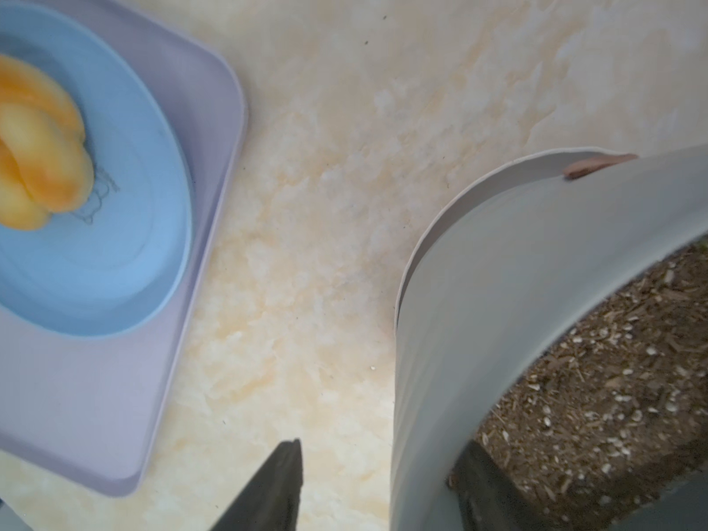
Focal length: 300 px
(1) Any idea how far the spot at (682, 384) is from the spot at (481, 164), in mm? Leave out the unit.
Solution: 149
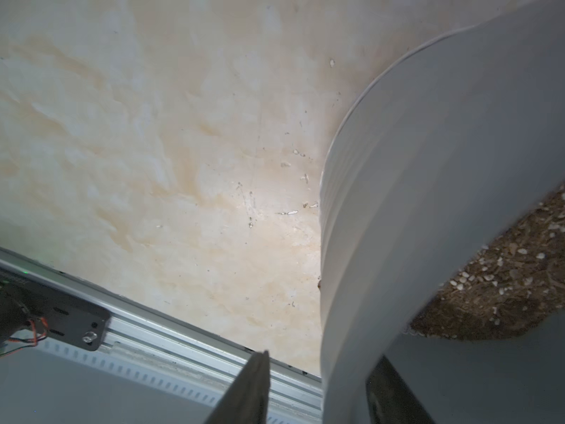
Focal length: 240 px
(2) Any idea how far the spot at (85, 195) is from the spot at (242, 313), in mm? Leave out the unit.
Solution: 190
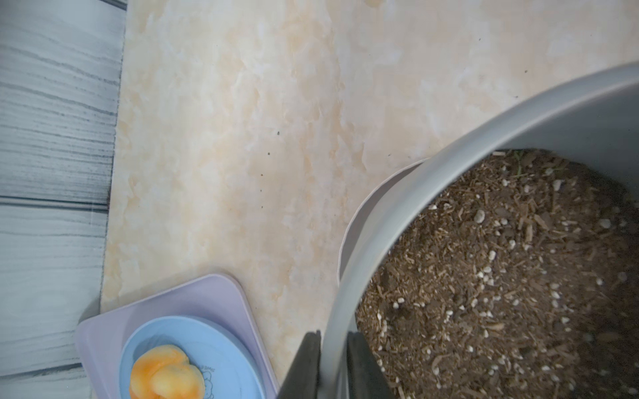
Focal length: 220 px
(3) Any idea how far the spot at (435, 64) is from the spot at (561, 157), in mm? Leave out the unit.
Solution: 134
